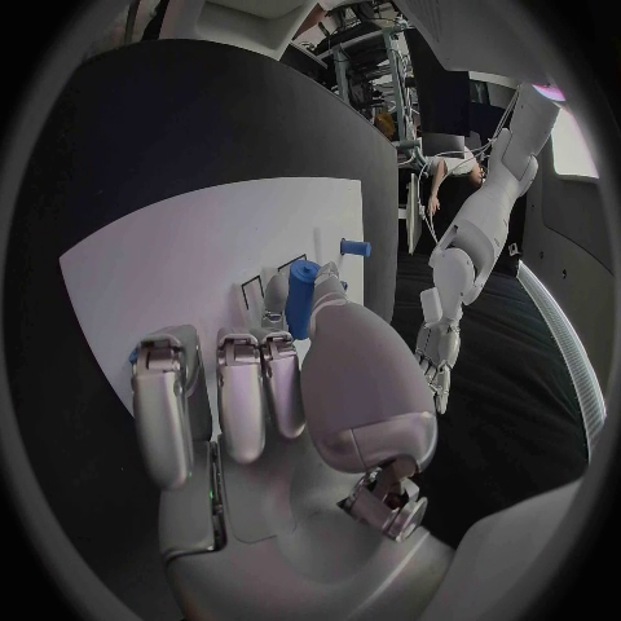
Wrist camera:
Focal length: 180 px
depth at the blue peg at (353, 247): 23.9 cm.
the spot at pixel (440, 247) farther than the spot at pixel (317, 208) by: 5.7 cm.
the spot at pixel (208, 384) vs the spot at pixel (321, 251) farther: The spot at pixel (321, 251).
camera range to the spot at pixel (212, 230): 11.8 cm.
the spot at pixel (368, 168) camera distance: 32.4 cm.
